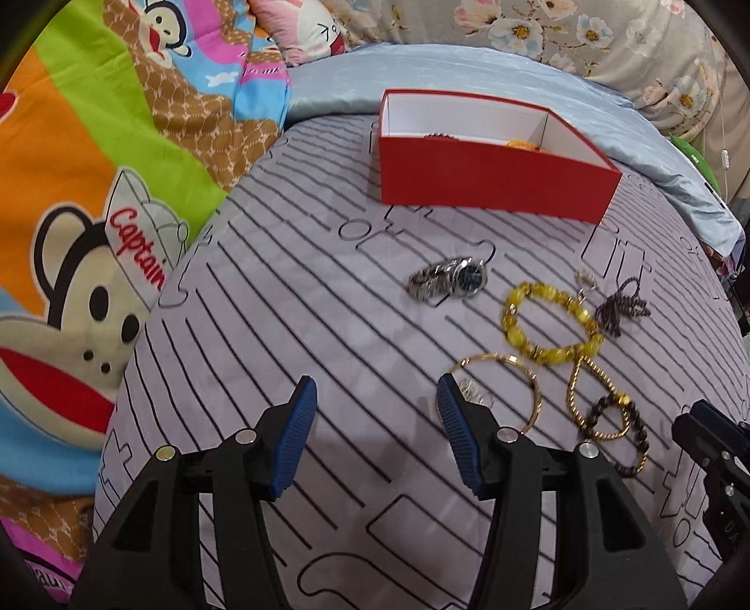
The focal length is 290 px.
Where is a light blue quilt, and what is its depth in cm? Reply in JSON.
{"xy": [468, 75], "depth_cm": 47.8}
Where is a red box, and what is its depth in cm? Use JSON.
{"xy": [492, 183], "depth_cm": 21.0}
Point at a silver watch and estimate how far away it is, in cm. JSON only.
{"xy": [446, 278], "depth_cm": 18.1}
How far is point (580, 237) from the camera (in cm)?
21.2
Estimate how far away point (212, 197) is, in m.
0.289
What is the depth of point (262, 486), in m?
0.060
